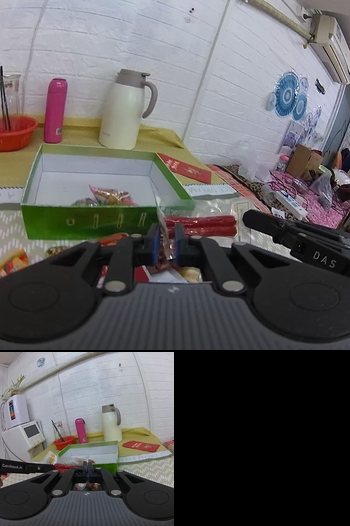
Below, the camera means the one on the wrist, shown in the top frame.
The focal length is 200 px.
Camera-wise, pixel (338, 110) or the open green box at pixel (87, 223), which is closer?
The open green box at pixel (87, 223)

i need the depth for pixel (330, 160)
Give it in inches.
84.2 in

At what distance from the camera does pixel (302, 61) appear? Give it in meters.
0.983 m

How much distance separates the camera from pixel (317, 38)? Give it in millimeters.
815 mm

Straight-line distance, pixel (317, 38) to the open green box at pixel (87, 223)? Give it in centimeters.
152.7 cm

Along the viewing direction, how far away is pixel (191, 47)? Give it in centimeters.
66.8 cm

